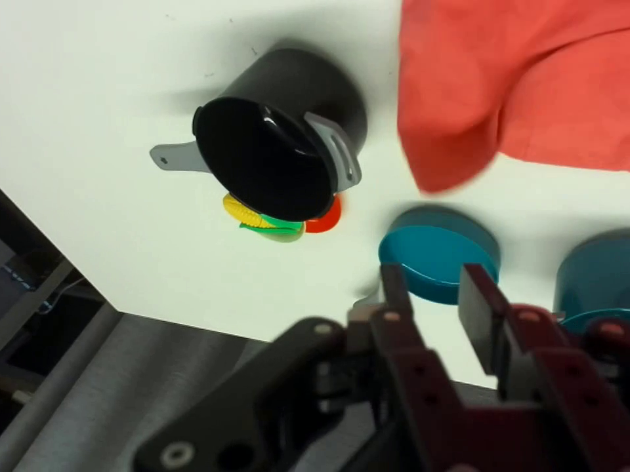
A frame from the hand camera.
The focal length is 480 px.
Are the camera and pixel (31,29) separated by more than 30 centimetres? yes
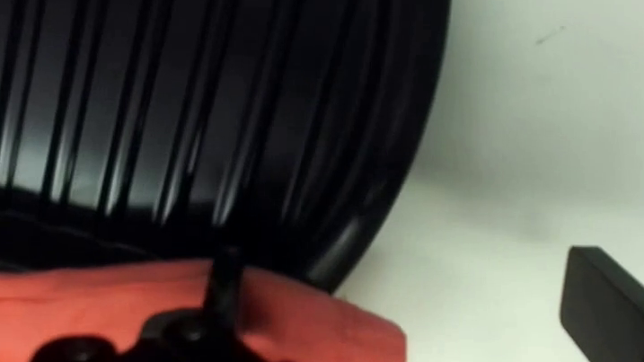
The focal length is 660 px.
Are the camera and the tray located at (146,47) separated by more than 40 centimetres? no
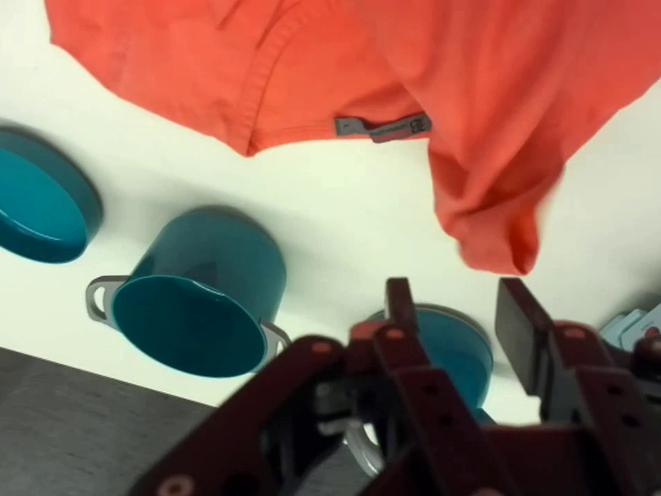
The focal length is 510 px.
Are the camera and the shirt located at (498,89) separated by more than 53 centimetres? no
